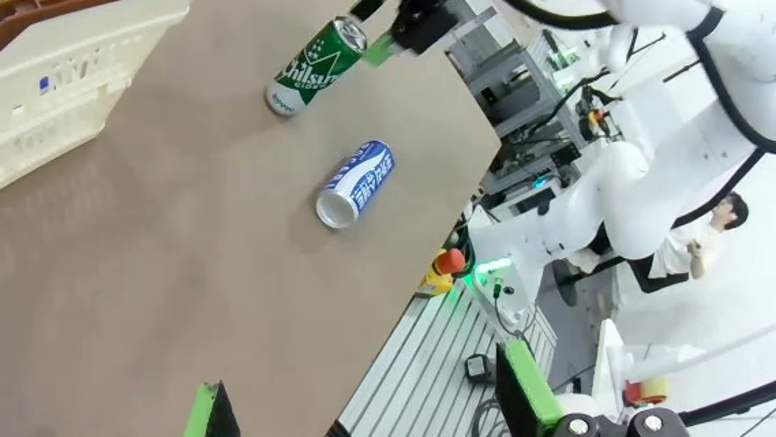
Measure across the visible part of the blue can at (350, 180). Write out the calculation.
Actual span ≈ 4.8 cm
Endpoints: (338, 170), (371, 197)
Span in the image = √((371 - 338)² + (197 - 170)²) = 43 px
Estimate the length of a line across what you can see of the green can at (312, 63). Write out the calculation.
Actual span ≈ 4.8 cm
Endpoints: (300, 51), (332, 83)
Span in the image = √((332 - 300)² + (83 - 51)²) = 45 px
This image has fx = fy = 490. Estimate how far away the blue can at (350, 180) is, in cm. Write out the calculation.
Depth = focal length · actual span / span in the image = 490 · 4.8 / 43 = 54.7 cm
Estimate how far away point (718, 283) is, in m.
2.33
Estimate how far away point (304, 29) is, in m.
0.65
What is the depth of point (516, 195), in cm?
237.8
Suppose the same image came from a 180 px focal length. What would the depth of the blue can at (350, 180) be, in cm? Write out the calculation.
Depth = focal length · actual span / span in the image = 180 · 4.8 / 43 = 20.1 cm
